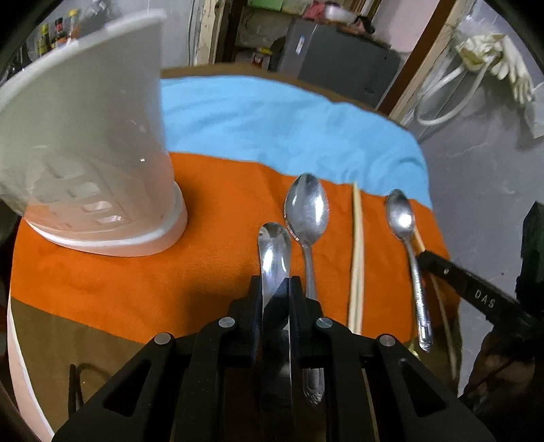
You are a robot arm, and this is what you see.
From the camera's point of view, which is nearer: pixel column 149, row 280 or pixel column 270, row 396?
Of pixel column 149, row 280 and pixel column 270, row 396, the one in front from the camera's view is pixel column 270, row 396.

Do you think pixel column 383, row 297 or pixel column 412, row 249 is closer to the camera?
Comparing pixel column 383, row 297 and pixel column 412, row 249, the smaller distance from the camera belongs to pixel column 383, row 297.

From the camera, how far is pixel column 123, row 229?
The distance from the camera to pixel column 123, row 229 comes out to 95 mm.

How long would a straight line from pixel column 149, row 280 to pixel column 123, row 229 be?
distance from pixel column 149, row 280 to pixel column 123, row 229 is roughly 39 mm

What depth would a depth sensor at the camera report for pixel column 123, row 262?
The distance from the camera to pixel column 123, row 262 is 114 mm.

I need to know: is pixel column 226, row 193 over 310 mm from the camera? True or false?
False

